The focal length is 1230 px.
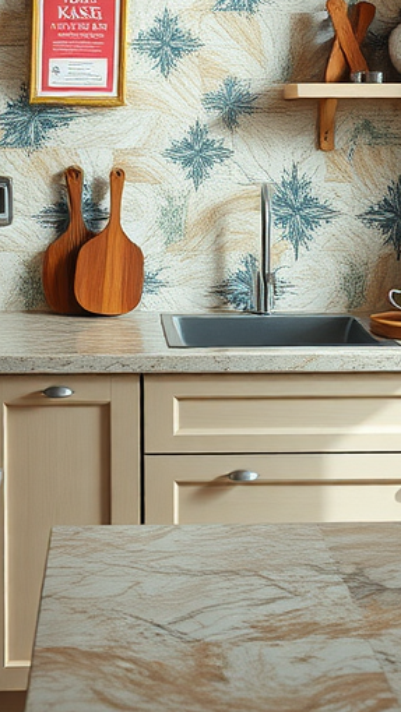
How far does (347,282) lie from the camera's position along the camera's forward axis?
3.54 m

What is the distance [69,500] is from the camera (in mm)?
2931

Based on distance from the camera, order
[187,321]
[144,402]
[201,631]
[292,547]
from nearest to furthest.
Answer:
[201,631] < [292,547] < [144,402] < [187,321]

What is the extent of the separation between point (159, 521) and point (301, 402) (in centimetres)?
43

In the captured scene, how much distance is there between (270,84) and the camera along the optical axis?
3452 millimetres

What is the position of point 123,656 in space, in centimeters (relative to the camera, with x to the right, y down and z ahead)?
(-7, 29, 121)

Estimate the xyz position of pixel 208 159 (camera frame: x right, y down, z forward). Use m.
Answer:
(0.02, -0.56, 3.47)

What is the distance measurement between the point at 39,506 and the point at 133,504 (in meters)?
0.22

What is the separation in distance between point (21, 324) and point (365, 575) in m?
1.97

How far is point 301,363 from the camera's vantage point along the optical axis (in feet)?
9.36

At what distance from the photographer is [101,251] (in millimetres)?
3401

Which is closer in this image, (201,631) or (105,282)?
(201,631)

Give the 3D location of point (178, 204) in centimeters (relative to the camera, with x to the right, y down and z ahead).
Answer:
(-6, -43, 348)

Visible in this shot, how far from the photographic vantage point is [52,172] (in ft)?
11.3

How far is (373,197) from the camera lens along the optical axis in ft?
11.5

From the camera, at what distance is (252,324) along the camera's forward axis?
3.40 metres

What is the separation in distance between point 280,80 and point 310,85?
0.26m

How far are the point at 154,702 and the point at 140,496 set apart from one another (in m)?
1.80

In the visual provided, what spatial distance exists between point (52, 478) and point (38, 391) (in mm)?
213

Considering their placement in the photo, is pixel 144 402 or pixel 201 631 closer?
pixel 201 631

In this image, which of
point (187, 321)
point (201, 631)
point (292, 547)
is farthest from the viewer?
point (187, 321)

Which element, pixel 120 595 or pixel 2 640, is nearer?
pixel 120 595

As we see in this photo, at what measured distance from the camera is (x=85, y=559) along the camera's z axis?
4.88 ft
